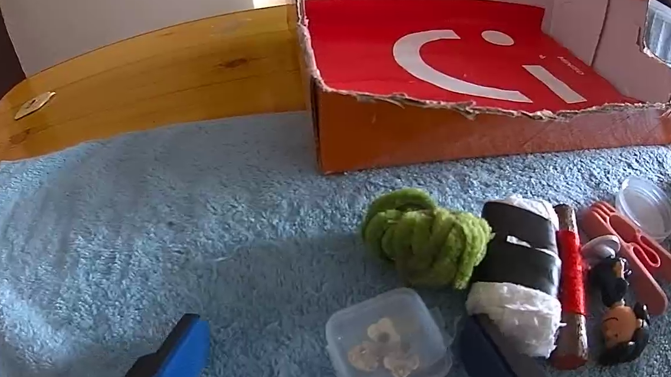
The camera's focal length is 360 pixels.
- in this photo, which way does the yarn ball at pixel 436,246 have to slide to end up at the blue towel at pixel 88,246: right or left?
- left
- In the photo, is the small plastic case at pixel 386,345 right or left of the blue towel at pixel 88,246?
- right
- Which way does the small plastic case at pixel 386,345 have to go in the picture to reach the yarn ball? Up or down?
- up
